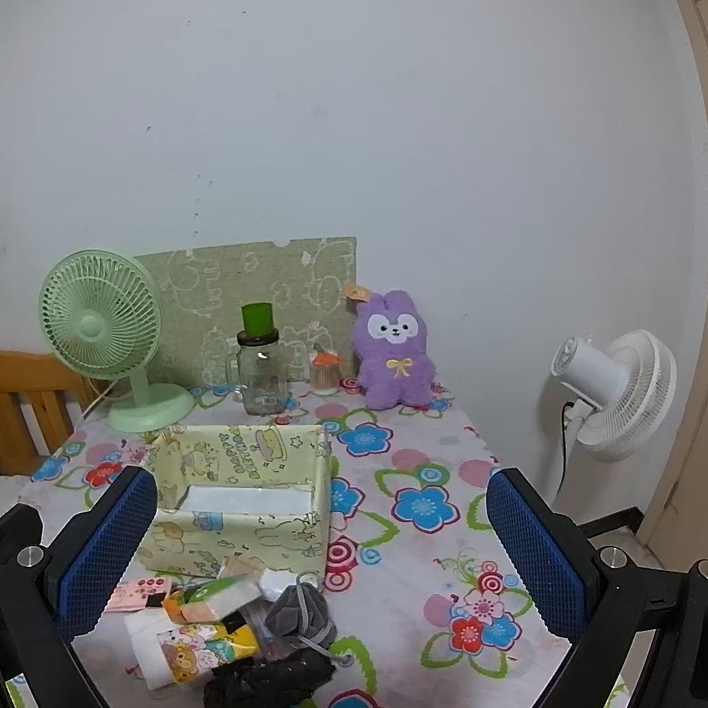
Which vertical direction in the frame gets the green patterned board at pixel (203, 285) over to the pale yellow cartoon-print fabric box at pixel (188, 455)?
=> down
To reach the pale yellow cartoon-print fabric box at pixel (188, 455), does the purple plush rabbit at pixel (390, 335) need to go left or right, judging by the image?
=> left
The pale yellow cartoon-print fabric box at pixel (188, 455) doesn't move, so does the purple plush rabbit at pixel (390, 335) have to travel farther from the camera or closer to the camera to get to it?
=> closer
Moving the green patterned board at pixel (203, 285) toward the white fan at pixel (624, 385): is that a move to the left or to the right in this view?
=> right
Moving the green desk fan at pixel (98, 303) horizontally to reach the white fan at pixel (624, 385): right or left?
=> right
Does the purple plush rabbit at pixel (390, 335) have a width smaller than 300 mm?
=> yes
